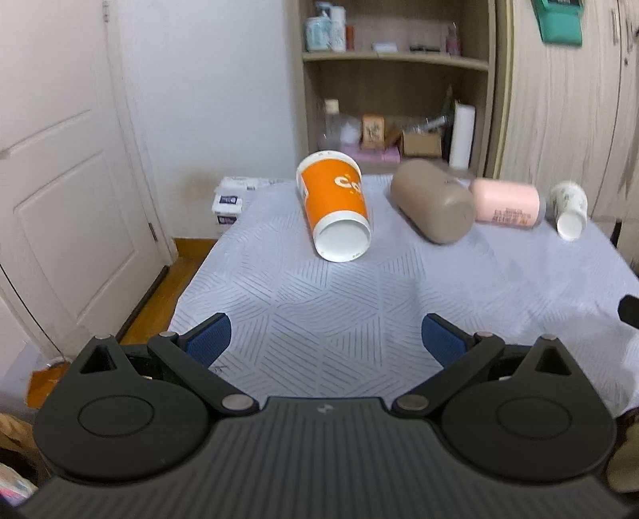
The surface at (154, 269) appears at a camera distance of 133.9 centimetres.
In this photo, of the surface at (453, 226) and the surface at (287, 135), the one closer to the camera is the surface at (453, 226).
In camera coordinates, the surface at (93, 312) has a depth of 91.8 centimetres.
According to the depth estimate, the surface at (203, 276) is 30.9 centimetres from the camera.
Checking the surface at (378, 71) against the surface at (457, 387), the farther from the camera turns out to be the surface at (378, 71).
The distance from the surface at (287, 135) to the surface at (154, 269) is 93.7 centimetres.
